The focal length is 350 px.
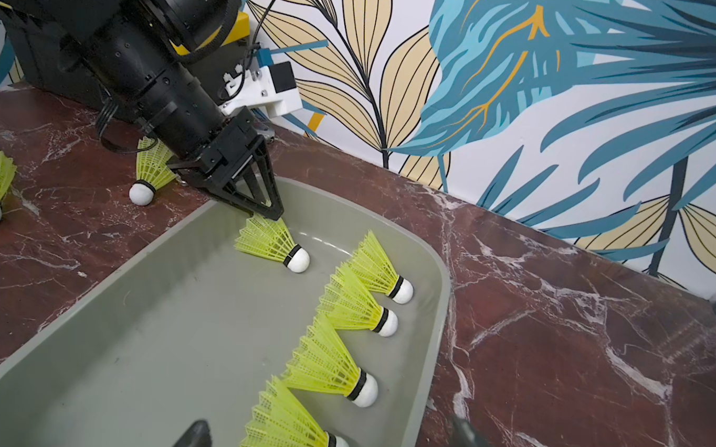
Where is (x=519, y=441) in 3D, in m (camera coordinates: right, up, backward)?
(0.142, -0.181, -0.320)

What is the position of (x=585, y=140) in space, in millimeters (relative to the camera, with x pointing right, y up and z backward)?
(314, 107, -529)

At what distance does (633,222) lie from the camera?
0.558 m

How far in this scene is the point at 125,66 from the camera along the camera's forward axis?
0.255 meters

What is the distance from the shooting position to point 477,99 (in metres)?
0.548

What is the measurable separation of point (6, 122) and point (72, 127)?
8.7cm

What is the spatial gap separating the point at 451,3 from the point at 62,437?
605mm

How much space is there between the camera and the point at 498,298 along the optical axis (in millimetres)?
446

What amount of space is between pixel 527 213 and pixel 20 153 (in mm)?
749

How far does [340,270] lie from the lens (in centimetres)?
37.0

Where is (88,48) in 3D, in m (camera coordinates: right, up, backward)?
(-0.194, 0.117, -0.243)

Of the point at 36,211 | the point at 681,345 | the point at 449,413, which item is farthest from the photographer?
the point at 681,345

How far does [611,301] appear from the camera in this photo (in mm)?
489

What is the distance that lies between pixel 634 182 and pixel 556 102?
155 mm

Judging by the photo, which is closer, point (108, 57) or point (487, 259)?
point (108, 57)

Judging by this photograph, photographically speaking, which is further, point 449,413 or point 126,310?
point 449,413

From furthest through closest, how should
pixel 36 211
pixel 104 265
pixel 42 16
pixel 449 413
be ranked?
pixel 36 211 → pixel 104 265 → pixel 449 413 → pixel 42 16

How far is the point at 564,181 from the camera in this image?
563 millimetres

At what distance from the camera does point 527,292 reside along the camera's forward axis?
464 mm

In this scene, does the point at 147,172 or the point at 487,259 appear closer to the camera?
the point at 147,172

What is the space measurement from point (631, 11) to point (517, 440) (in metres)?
0.465

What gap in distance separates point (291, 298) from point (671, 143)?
521mm

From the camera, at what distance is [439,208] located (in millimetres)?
561
